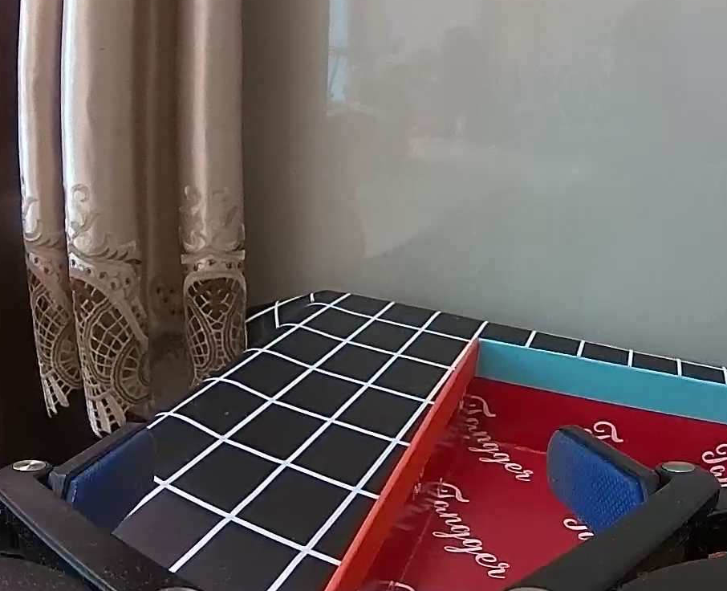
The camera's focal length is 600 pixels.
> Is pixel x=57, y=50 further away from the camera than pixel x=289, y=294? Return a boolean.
false
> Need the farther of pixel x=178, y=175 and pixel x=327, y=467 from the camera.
pixel x=178, y=175
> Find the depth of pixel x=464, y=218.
0.495 m
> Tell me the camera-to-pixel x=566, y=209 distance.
0.457 m
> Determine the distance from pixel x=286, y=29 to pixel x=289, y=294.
0.253 m
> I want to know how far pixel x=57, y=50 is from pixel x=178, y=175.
0.156 m
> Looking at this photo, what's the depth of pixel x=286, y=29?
0.509 m
